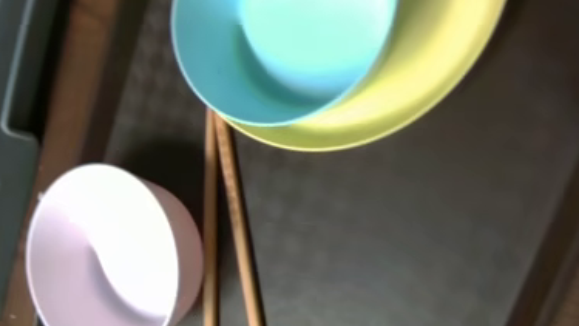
Query: From the camera, how far is the spot at pixel (48, 210) in cm? No need to be exact.
Result: 30
Query: Looking from the camera, how much further away is the spot at pixel (77, 312) than the spot at pixel (430, 170) in cm? No need to be exact.
Result: 5
Query: What's the z-distance of the spot at pixel (391, 27) from the camera in cm? No need to be exact.
Result: 23
